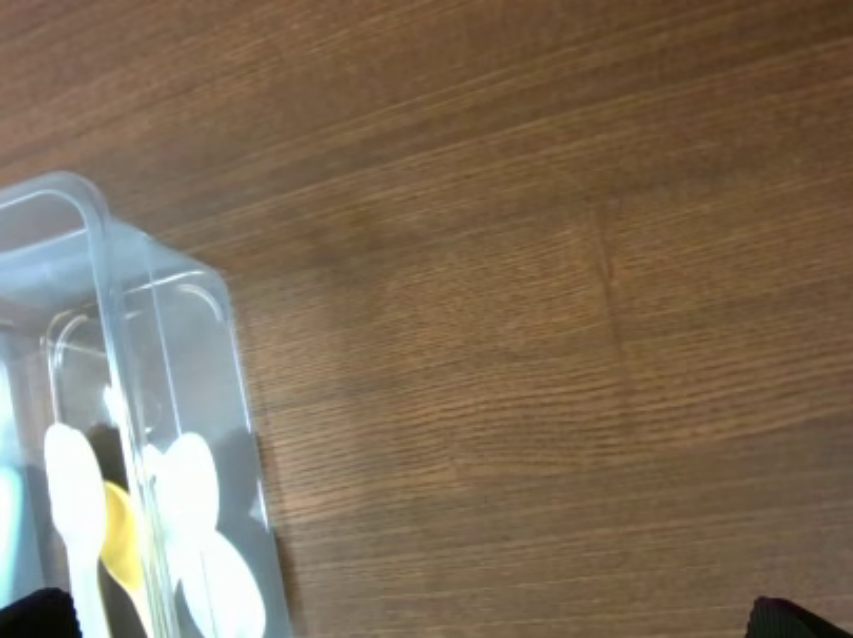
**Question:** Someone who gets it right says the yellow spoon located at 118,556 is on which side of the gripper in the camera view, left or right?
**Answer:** left

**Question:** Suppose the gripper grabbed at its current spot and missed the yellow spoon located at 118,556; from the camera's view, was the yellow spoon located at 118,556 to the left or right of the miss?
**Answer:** left

